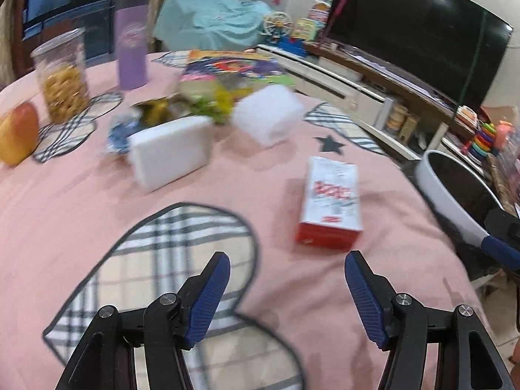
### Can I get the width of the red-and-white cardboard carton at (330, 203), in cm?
4.8

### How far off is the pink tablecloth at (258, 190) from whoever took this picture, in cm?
21.4

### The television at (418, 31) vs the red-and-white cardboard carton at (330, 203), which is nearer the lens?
red-and-white cardboard carton

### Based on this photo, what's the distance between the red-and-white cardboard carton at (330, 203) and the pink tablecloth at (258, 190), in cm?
7.0

